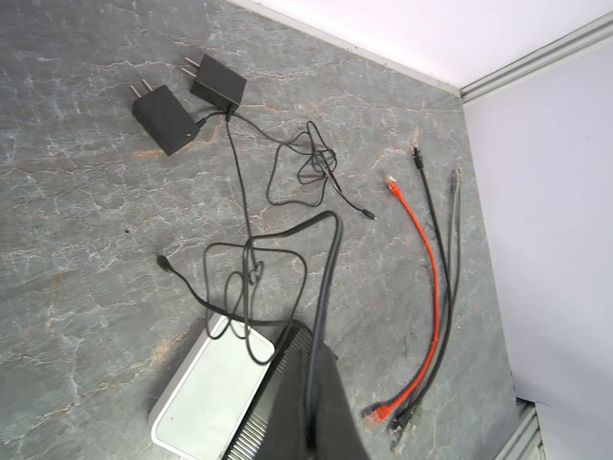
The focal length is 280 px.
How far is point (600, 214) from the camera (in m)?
0.56
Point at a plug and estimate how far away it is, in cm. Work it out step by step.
Position in the image: (162, 114)
Opposite edges: (144, 126), (177, 99)
Span in pixels = sqrt((177 - 144)**2 + (126 - 99)**2) = 43 px
Physical span ~ 3.9 cm
Distance from the camera = focal length * physical span / span in pixels = 280 * 3.9 / 43 = 25.4 cm
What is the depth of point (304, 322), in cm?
33.8
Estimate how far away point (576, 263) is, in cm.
58.5
